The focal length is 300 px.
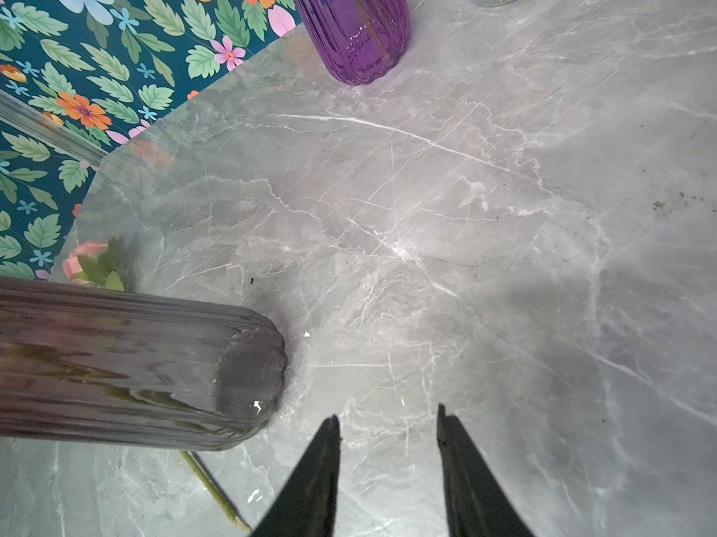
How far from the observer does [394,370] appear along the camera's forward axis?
0.691 feet

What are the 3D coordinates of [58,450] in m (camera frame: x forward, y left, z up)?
(0.406, 0.353, -0.201)

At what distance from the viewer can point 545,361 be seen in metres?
0.164

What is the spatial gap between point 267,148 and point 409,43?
0.683ft

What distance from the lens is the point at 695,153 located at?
15.5cm

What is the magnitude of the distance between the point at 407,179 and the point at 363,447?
0.197m

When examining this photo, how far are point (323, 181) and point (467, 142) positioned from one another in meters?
0.149

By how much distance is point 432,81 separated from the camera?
0.285 m

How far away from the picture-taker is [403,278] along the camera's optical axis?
23.0cm

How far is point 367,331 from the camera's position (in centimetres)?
23.2

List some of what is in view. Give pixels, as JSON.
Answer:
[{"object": "purple ribbed glass vase", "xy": [357, 41]}]

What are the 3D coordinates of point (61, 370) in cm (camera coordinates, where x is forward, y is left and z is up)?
(17.8, 15.5, -5.0)

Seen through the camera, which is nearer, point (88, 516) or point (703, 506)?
point (703, 506)

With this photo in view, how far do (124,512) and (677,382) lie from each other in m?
0.434

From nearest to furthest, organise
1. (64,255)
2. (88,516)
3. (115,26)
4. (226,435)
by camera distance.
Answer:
1. (226,435)
2. (88,516)
3. (115,26)
4. (64,255)

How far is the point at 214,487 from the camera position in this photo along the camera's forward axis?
261mm

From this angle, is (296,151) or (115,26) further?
(115,26)

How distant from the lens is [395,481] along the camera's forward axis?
0.187 m
